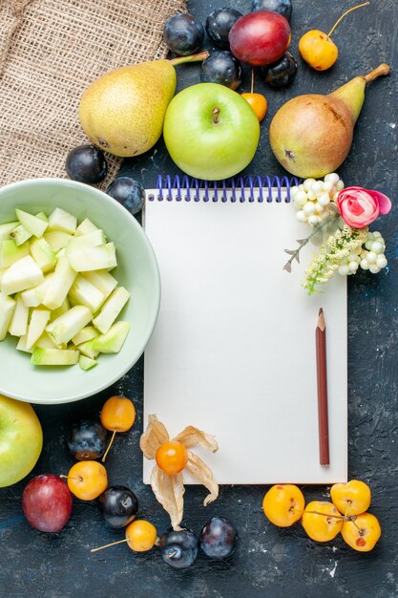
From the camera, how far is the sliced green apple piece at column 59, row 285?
roughly 0.734 m
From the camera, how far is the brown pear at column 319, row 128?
roughly 0.757 m
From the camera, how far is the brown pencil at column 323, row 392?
roughly 0.791 m
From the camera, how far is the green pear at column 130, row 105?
roughly 0.753 m
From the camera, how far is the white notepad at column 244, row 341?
roughly 0.798 m
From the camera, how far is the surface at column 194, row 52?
roughly 0.794 m
